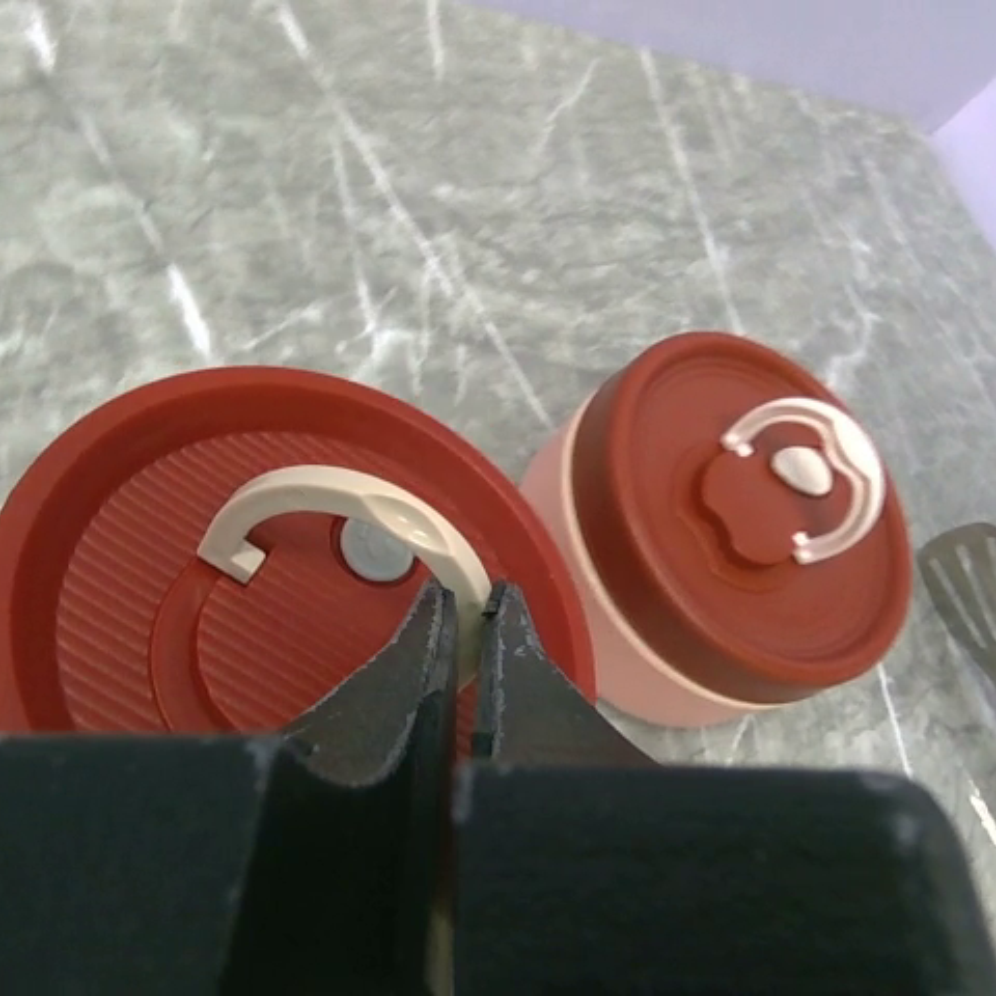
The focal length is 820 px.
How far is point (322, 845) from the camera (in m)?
0.05
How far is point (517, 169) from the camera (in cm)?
36.3
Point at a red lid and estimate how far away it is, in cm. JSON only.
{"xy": [692, 523], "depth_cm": 22.7}
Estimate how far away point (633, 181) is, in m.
0.41
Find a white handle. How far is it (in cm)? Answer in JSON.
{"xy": [345, 492], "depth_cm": 13.5}
